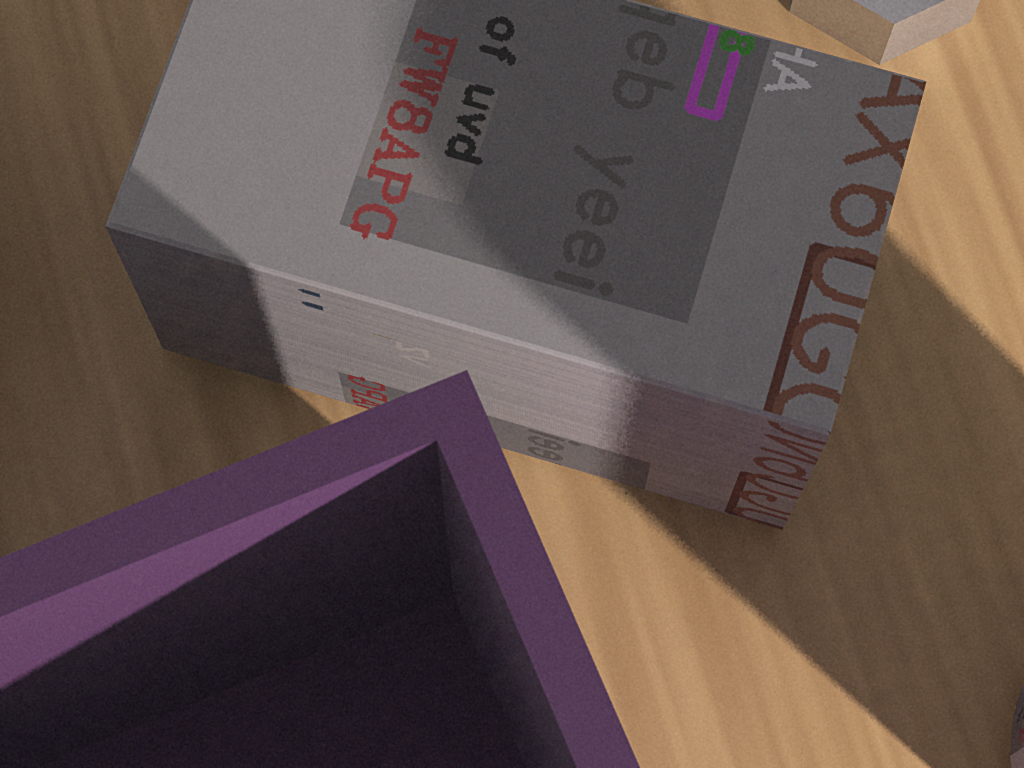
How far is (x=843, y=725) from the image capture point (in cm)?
45.6

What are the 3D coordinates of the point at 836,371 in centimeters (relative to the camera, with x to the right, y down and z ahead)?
(5.5, -0.2, 40.0)

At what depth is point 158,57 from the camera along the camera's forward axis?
0.50 metres

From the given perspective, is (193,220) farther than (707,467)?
No

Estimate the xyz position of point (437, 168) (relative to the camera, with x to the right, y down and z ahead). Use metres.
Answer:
(-0.013, -0.038, 0.411)

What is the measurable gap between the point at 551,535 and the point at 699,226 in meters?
0.09

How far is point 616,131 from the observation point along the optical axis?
16.25 inches

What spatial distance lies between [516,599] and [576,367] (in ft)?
0.24

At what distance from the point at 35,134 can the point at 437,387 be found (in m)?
0.17

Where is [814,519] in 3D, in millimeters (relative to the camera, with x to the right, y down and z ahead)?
(60, 27, 468)

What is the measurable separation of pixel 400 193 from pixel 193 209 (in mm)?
36

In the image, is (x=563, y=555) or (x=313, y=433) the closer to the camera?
(x=313, y=433)

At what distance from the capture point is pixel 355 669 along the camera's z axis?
456 millimetres

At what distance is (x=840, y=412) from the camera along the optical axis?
474mm

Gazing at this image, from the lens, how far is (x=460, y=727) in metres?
0.45

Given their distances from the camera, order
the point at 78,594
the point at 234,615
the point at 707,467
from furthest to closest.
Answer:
the point at 707,467 > the point at 234,615 > the point at 78,594

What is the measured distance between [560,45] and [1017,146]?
0.12 m

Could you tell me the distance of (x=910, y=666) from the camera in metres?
0.46

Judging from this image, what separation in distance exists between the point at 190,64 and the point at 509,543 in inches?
4.79

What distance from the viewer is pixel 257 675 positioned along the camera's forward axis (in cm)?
45.5

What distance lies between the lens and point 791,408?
0.40 meters

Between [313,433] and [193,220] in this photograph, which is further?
[193,220]

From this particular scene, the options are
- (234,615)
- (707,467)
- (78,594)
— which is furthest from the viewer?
(707,467)
